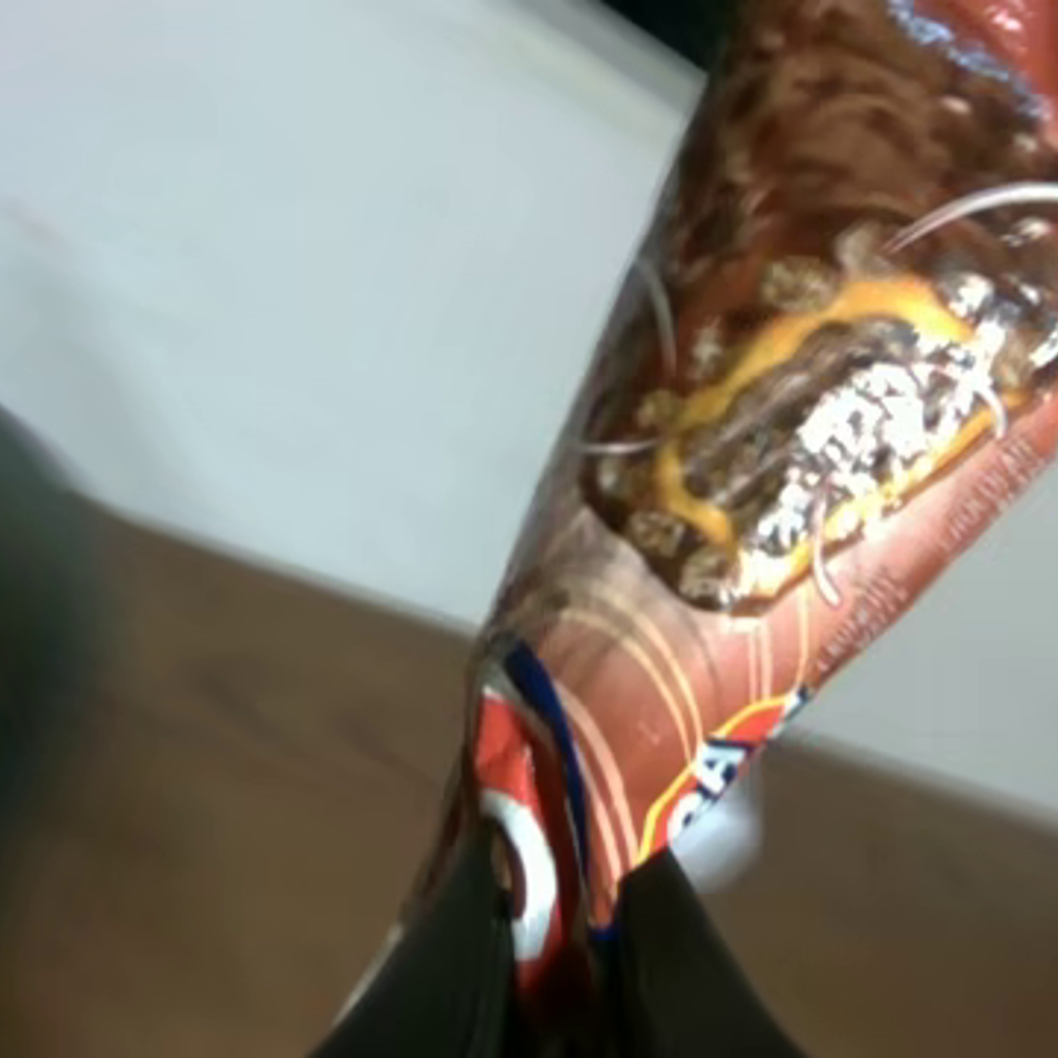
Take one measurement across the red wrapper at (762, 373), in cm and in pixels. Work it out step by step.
Physical span ~ 3.8 cm
Edge pixels: (637, 252), (952, 557)
Apparent span = sqrt((952 - 637)**2 + (557 - 252)**2) = 438 px
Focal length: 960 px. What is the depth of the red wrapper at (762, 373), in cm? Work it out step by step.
Depth = focal length * physical span / apparent span = 960 * 3.8 / 438 = 8.3 cm
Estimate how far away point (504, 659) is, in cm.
8.0
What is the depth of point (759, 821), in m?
0.715
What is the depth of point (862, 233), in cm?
7.6
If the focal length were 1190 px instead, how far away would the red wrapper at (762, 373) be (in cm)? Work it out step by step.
Depth = focal length * physical span / apparent span = 1190 * 3.8 / 438 = 10.3 cm
